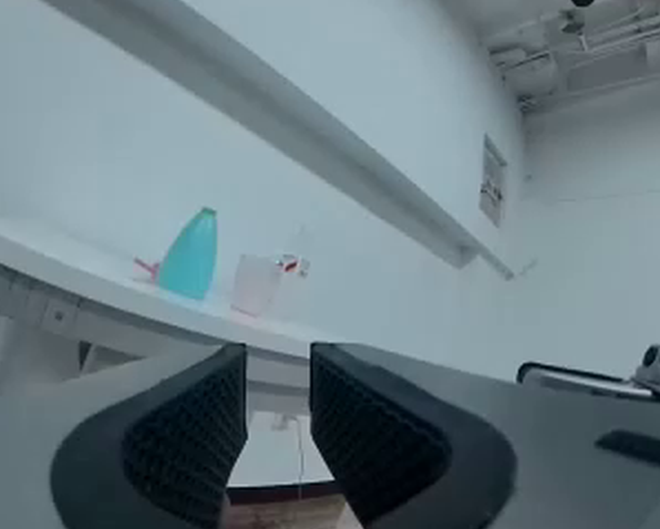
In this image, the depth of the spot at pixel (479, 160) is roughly 1.99 metres.
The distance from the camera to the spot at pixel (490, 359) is 2.42 metres.
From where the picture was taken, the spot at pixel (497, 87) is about 2.27 metres away.
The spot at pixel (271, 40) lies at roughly 0.93 metres from the camera.
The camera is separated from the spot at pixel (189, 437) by 0.09 metres.
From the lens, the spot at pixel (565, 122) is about 2.46 metres away.
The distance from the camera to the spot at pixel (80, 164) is 0.73 metres.
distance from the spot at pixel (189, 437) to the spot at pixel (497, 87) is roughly 2.92 metres
